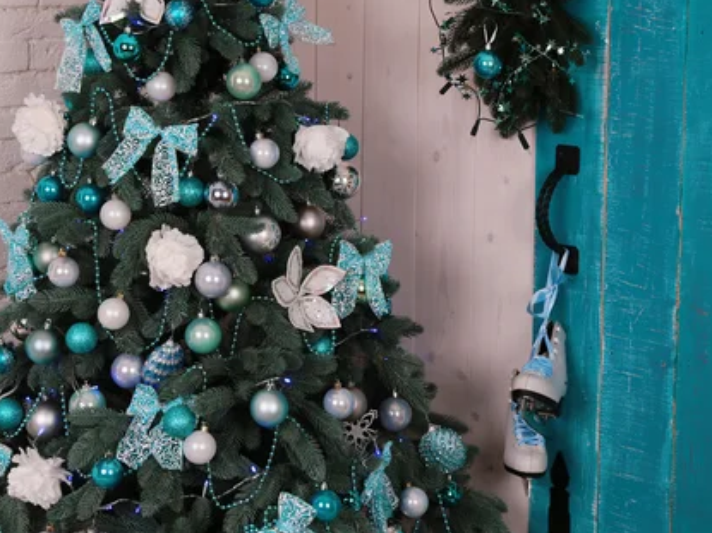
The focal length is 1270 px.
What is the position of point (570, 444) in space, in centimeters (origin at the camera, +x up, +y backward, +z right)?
(-36, -256, 43)

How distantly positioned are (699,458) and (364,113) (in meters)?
1.08

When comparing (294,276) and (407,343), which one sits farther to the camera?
(407,343)

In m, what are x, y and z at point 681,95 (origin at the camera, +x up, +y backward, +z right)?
(0.31, -2.27, 0.58)

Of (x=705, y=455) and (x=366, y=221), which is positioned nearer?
(x=705, y=455)

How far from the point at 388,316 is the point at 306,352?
22 centimetres

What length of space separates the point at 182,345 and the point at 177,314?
0.30 ft

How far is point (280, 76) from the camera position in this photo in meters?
2.21

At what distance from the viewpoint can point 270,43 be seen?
7.09ft

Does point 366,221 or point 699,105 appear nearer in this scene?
point 699,105

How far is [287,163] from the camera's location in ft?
7.04

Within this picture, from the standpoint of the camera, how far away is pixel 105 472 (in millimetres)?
2059

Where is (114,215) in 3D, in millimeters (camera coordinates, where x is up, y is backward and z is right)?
(85, -2098, -399)

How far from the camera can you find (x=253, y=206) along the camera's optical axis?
84.7 inches

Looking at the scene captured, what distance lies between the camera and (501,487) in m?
2.73

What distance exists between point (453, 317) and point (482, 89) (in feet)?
1.79

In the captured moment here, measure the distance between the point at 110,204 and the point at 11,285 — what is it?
0.84ft

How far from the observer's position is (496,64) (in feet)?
7.67

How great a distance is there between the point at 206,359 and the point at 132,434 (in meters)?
0.17

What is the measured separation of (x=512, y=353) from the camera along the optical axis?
2.66 metres

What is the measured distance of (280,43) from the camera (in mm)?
2176
